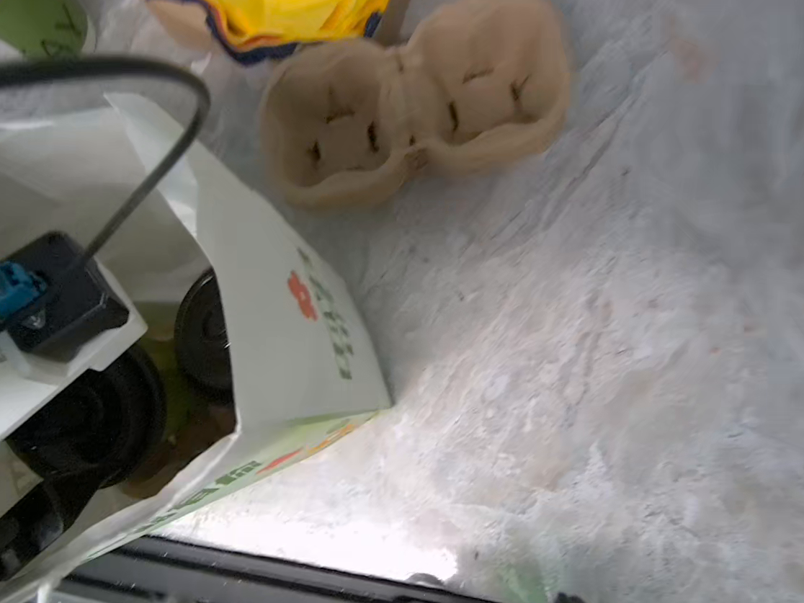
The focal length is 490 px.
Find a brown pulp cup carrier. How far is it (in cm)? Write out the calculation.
Location: (455, 101)
Endpoints: (263, 148), (567, 55)
Apparent size = √((567 - 263)² + (148 - 55)²) = 318 px
Actual size ≈ 21.9 cm
Distance = focal length × actual size / apparent size = 490 × 21.9 / 318 = 33.7 cm
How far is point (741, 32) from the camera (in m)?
0.366
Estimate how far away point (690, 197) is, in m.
0.365
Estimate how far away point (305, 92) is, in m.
0.374
